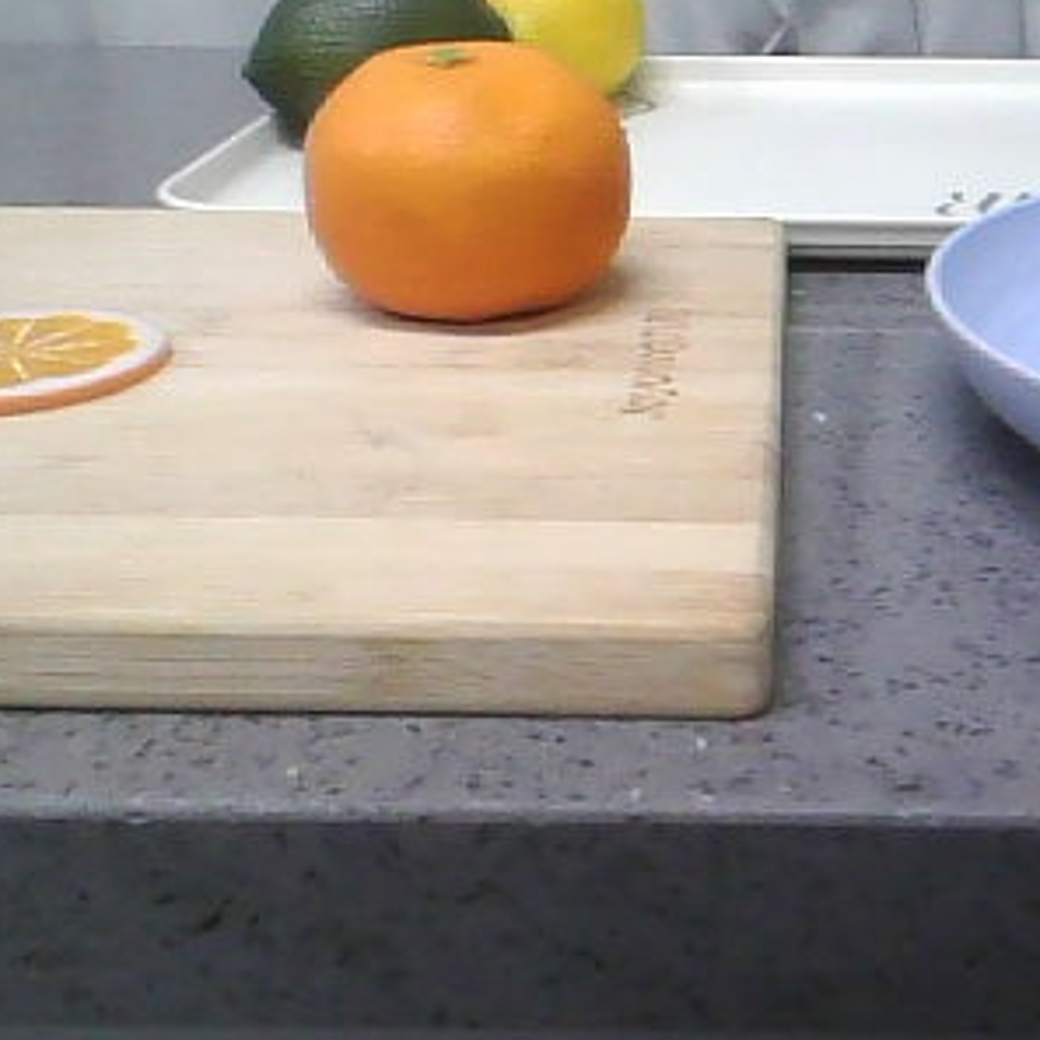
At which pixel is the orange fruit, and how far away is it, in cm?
(449, 180), 36.2 cm
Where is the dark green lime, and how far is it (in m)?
(337, 15), 0.584 m
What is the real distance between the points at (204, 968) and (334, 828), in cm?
3.2
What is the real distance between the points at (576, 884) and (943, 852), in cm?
5.3
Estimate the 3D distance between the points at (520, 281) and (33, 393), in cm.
10.2
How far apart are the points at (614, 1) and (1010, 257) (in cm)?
29.3
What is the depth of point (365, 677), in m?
0.261
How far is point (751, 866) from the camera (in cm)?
24.6
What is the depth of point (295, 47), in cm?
58.6
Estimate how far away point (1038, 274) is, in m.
0.425
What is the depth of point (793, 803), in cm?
24.4
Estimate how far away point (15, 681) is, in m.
0.263
